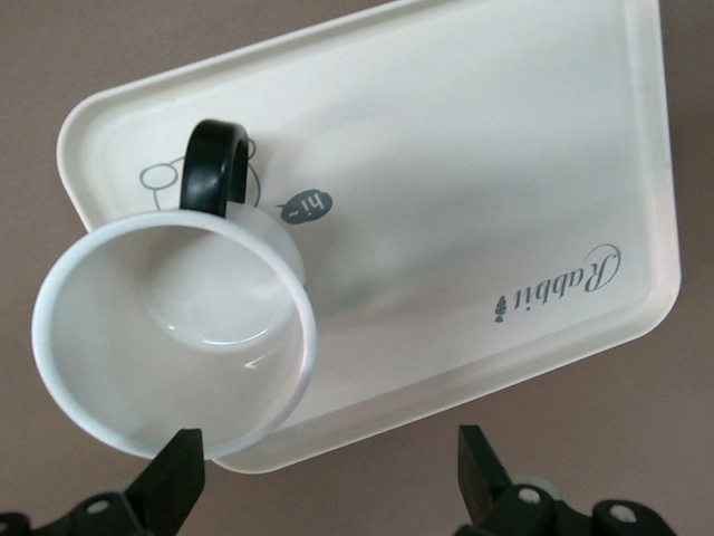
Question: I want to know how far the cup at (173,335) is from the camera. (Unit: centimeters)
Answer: 23 centimeters

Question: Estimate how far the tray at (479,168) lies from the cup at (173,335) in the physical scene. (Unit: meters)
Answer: 0.19 meters

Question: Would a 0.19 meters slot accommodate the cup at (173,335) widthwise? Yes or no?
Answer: yes

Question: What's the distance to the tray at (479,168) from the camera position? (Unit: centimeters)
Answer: 24 centimeters

